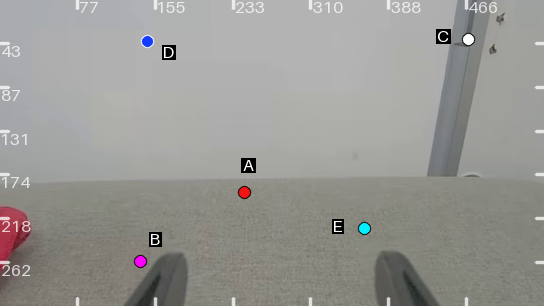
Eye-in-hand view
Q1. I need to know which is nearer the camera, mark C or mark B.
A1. Should be mark B.

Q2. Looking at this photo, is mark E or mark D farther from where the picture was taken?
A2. Mark D is further away.

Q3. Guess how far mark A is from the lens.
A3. 411 mm, roughly.

